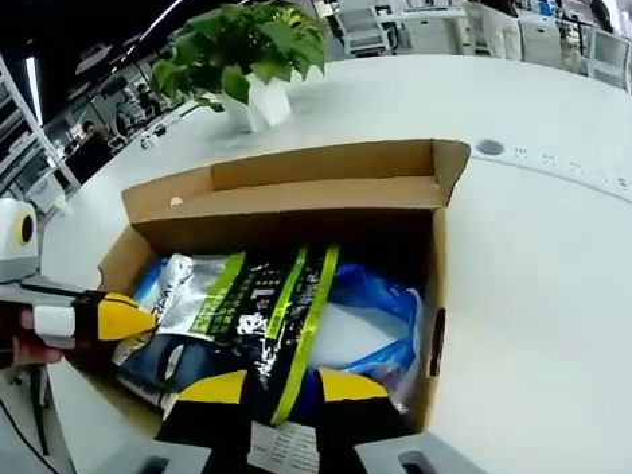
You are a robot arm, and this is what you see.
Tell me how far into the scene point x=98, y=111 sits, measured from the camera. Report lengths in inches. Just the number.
167.5

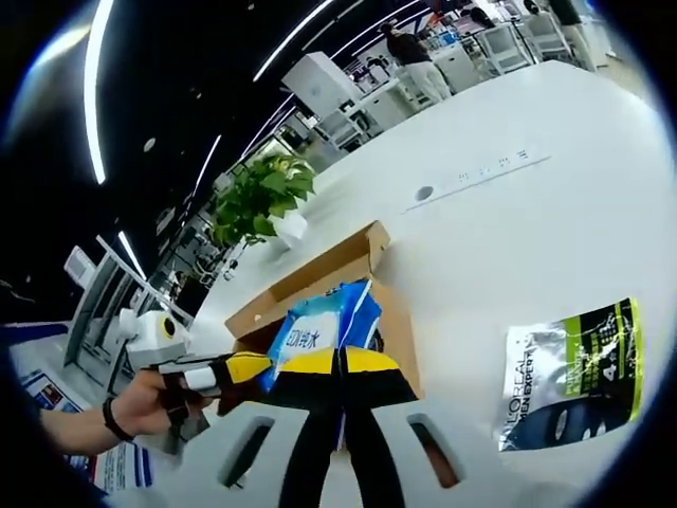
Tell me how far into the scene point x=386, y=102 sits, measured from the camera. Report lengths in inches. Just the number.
95.0

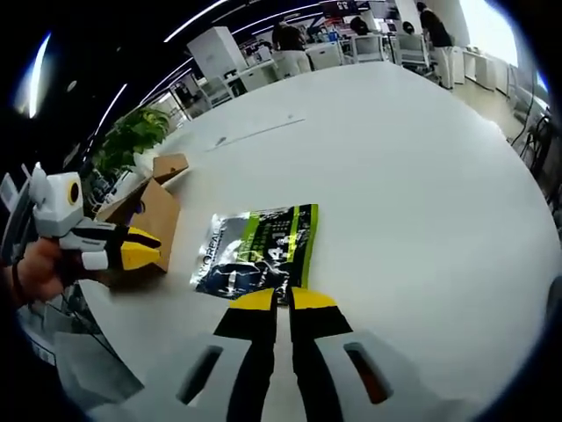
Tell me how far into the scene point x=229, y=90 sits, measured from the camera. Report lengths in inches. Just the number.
103.7

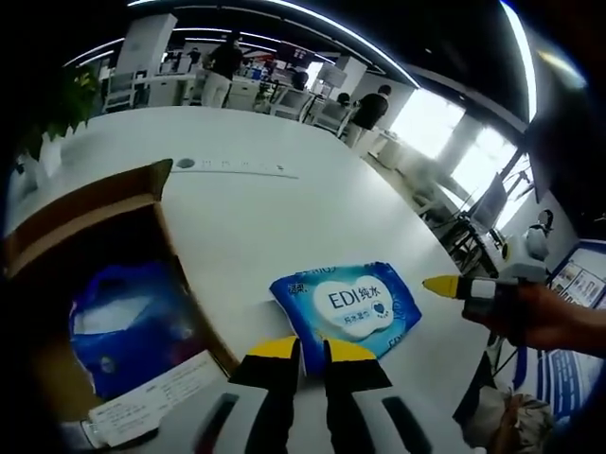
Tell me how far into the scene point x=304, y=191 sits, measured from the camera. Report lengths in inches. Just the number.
15.9

